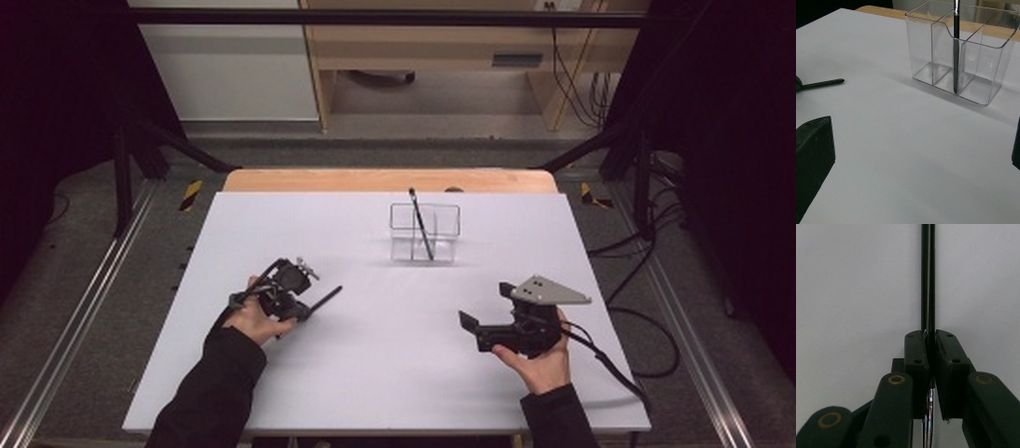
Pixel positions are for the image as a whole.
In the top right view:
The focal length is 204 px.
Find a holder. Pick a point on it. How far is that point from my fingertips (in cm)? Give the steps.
Where the fingertips would meet: at (920, 123), depth ≈ 11.2 cm
Holder: at (963, 51), depth ≈ 23.6 cm
Forward = object depth - fingertip depth = 23.6 - 11.2 = 12.4 cm
Right of the fingertips ≈ 5.9 cm
Down from the fingertips ≈ -7.6 cm
Total distance = √(forward² + right² + down²) = √(12.4² + 5.9² + (-7.6)²) = 15.7 cm
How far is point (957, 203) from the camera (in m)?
0.187
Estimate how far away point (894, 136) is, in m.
0.251
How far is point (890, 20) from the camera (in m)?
0.511
